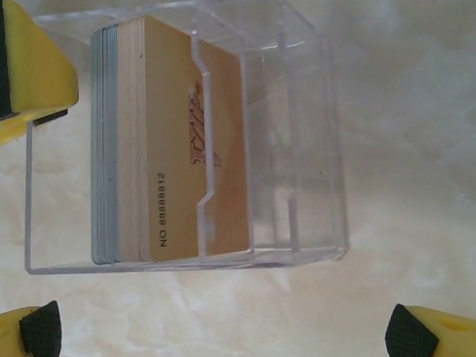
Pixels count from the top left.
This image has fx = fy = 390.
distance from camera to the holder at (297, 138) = 18.3cm
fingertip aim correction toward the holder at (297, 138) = right 3.7cm; up 1.1cm
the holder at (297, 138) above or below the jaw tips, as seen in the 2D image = above
